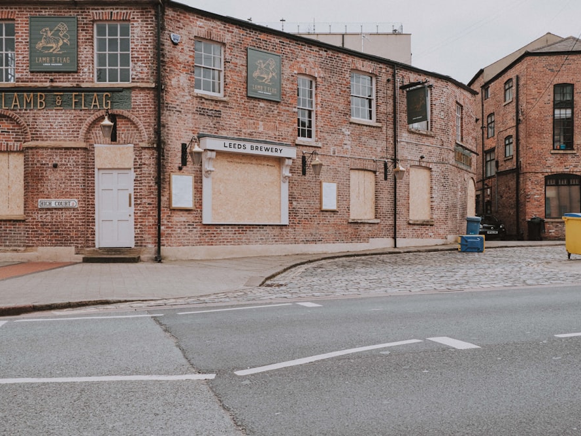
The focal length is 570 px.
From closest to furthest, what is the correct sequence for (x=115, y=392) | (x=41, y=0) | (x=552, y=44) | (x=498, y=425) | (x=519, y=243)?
(x=498, y=425) < (x=115, y=392) < (x=41, y=0) < (x=519, y=243) < (x=552, y=44)

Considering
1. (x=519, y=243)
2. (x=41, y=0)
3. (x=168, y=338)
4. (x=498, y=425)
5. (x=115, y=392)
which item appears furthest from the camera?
(x=519, y=243)

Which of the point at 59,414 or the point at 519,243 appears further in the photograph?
the point at 519,243

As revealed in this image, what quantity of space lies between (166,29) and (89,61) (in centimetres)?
235

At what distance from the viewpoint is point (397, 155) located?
22.2m

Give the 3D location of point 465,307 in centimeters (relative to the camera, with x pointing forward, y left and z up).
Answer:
(816, -252, -129)

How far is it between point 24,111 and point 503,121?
89.0 ft

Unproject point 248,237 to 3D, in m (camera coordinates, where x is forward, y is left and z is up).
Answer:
(18.14, 1.34, -0.62)

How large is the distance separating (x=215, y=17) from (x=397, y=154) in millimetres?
8777

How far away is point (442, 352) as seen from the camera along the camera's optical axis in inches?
210

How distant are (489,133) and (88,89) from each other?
90.0 ft

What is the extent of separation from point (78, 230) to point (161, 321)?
9.75 metres

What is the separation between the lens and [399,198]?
2234 cm

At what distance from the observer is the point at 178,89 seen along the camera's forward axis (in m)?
16.7

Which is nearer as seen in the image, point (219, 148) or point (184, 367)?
point (184, 367)

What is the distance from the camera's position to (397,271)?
561 inches

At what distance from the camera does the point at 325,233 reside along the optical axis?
65.9 ft

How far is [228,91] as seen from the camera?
17.8m

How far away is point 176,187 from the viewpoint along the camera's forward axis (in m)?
16.6

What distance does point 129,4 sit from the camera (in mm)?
16361

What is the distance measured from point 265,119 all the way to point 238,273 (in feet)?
23.0

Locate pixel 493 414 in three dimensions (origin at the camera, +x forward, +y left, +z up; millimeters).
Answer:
(3681, -1313, -1271)

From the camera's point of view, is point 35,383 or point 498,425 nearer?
point 498,425
